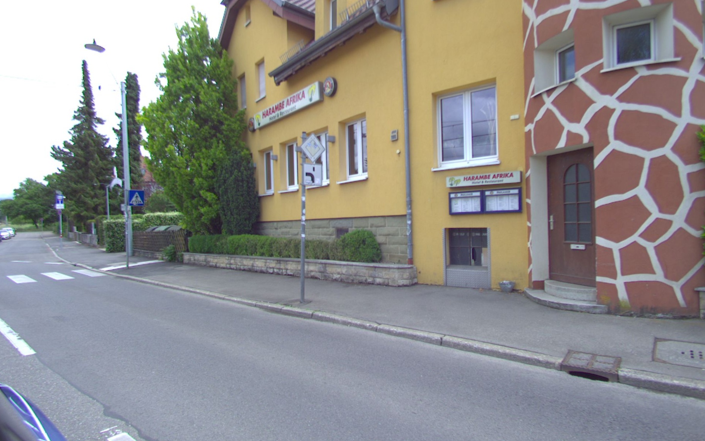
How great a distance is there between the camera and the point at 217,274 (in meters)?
11.8

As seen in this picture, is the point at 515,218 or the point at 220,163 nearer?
the point at 515,218

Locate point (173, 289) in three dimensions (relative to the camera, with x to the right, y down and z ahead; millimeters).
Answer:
(-4655, 1743, 9862)

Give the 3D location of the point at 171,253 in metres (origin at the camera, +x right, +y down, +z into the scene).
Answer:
(-7.44, 1.30, 15.62)

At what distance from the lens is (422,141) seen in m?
8.39

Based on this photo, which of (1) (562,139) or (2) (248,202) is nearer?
(1) (562,139)

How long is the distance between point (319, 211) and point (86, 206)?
31361mm

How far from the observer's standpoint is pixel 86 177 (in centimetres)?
3353

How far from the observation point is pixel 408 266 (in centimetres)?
826

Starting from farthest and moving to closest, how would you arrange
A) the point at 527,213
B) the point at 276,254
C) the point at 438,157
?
the point at 276,254 > the point at 438,157 > the point at 527,213

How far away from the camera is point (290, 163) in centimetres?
1311

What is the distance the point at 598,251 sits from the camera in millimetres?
6185

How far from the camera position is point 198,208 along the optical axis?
542 inches

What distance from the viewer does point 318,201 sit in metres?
11.2

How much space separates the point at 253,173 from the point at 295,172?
74.7 inches

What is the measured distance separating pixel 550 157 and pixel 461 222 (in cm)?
198

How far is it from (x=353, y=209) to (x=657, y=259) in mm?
6221

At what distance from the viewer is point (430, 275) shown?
834 centimetres

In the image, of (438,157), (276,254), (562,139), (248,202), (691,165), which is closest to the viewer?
(691,165)

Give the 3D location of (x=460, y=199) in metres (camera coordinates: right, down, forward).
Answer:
(2.20, -0.42, 7.93)

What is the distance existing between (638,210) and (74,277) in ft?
51.0

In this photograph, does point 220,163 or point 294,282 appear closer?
point 294,282

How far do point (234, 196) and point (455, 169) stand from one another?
806cm
